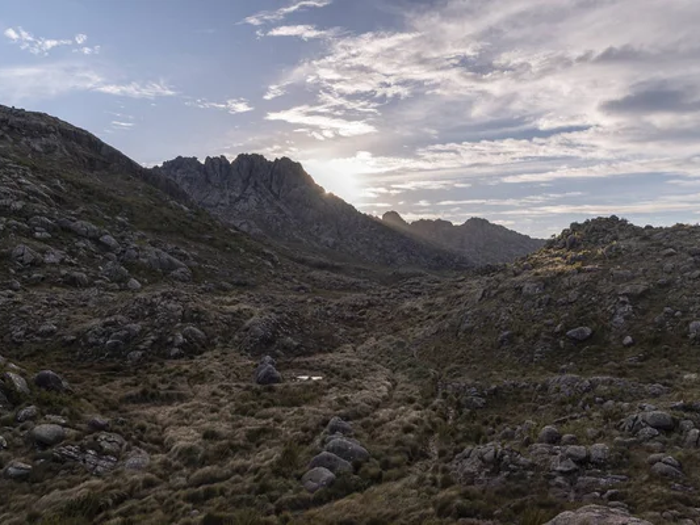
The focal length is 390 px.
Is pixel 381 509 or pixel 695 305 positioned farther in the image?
pixel 695 305

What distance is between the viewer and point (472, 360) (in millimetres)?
37230

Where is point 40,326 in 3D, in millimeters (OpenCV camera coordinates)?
(-28307, 5853, 36904)

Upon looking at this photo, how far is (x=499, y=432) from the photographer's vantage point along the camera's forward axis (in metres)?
22.3

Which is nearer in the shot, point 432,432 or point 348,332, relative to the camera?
point 432,432

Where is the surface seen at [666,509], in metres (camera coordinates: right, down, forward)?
(10.45, 8.17, 12.69)

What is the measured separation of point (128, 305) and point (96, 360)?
8.77 meters

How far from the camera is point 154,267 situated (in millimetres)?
67874

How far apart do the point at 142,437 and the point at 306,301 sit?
171ft

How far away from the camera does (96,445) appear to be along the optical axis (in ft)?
67.0

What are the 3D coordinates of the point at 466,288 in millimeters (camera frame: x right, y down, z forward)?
(22695, 5013, 75676)

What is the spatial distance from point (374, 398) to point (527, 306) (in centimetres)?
2098

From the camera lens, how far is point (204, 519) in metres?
14.9

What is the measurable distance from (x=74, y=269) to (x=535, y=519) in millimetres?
58217

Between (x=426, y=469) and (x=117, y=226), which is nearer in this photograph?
(x=426, y=469)

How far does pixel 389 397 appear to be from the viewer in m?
31.8

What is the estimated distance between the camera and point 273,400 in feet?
96.4

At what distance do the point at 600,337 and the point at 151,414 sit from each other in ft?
116

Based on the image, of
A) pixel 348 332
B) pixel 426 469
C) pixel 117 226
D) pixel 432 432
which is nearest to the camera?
pixel 426 469

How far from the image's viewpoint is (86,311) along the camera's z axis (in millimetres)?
41818

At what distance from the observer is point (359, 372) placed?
38.7m

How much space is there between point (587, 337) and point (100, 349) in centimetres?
4285

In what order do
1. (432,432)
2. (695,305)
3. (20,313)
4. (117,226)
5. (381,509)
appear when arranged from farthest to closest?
(117,226)
(20,313)
(695,305)
(432,432)
(381,509)
